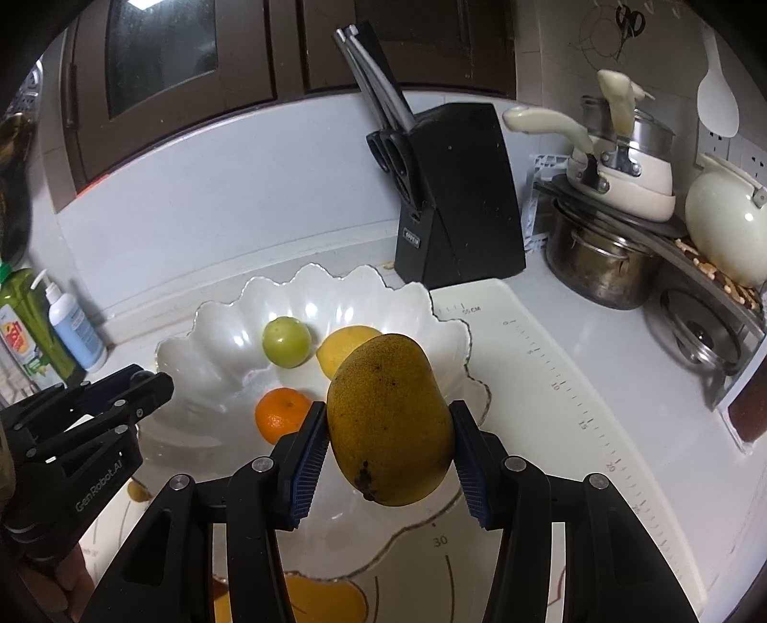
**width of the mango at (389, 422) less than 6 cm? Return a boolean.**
true

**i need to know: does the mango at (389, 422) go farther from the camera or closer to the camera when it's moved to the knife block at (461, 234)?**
farther

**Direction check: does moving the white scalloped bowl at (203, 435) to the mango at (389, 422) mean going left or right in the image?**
right

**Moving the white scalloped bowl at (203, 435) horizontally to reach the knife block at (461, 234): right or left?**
right

